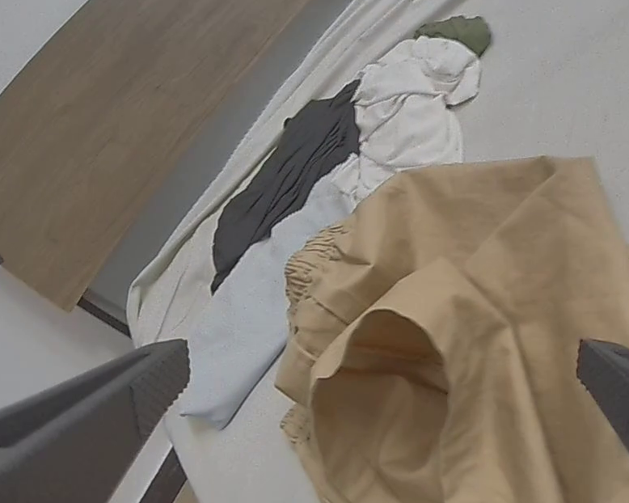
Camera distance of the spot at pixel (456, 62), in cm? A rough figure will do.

42 centimeters

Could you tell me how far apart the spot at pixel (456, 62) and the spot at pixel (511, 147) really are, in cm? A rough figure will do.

15 centimeters

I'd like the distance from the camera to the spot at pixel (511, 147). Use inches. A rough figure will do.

13 inches

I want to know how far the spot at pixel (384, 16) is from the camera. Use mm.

731 millimeters

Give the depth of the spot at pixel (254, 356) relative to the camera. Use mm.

445 millimeters

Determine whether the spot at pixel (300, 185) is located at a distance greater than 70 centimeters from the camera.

no

